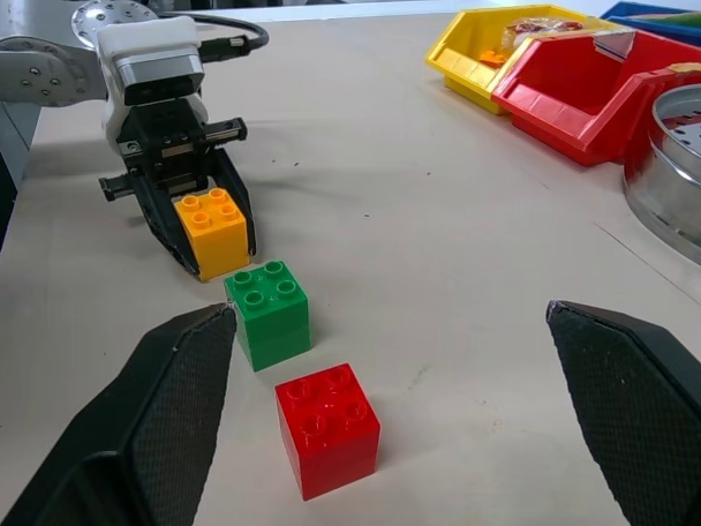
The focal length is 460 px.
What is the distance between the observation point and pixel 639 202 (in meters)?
0.338

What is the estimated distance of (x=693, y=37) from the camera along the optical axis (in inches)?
19.75

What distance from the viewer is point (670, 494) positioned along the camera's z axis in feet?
0.210

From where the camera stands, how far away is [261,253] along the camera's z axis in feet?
0.925

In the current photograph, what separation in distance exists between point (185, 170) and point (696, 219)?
1.086 feet

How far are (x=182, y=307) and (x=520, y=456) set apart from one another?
17.9 cm

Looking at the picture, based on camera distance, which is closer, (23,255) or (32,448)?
(32,448)

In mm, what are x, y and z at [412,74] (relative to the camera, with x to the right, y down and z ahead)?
(76, -232, 562)

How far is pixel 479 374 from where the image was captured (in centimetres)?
21.9

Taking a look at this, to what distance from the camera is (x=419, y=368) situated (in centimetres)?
22.0

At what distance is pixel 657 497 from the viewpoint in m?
0.067

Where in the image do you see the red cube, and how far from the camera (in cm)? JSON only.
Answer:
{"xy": [328, 427], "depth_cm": 16.0}

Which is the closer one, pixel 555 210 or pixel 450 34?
pixel 555 210

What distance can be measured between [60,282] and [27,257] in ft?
0.117

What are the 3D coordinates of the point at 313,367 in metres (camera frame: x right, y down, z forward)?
(-0.018, 0.050, 0.220)

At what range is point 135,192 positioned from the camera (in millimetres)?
267

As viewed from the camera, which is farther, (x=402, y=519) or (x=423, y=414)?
(x=423, y=414)

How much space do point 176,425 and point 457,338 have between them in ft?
0.615
